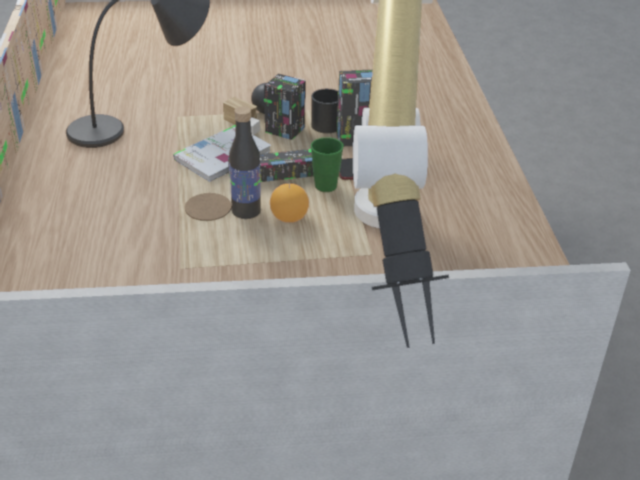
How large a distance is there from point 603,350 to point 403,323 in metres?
0.455

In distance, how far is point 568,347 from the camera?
5.084 ft

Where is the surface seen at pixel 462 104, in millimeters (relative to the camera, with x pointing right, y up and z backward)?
(348, 331, -2179)

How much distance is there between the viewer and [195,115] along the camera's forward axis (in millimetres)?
2112

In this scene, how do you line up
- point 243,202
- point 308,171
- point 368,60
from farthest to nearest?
point 368,60
point 308,171
point 243,202

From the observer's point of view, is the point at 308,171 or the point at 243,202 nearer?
the point at 243,202

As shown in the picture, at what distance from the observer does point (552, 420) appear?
1666mm

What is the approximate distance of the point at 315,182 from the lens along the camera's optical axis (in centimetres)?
186.4

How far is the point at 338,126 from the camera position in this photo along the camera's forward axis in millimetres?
2024

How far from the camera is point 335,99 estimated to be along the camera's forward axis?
2074 millimetres

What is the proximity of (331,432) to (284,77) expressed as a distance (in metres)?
0.819

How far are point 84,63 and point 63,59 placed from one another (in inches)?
2.47

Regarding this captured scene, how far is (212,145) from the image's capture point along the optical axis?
197.5 centimetres

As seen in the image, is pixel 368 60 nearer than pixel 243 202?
No

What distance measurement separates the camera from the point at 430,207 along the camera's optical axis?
1831 mm

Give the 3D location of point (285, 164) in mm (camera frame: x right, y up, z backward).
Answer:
(-73, 159, -1877)

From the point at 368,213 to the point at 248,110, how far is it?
0.311 meters
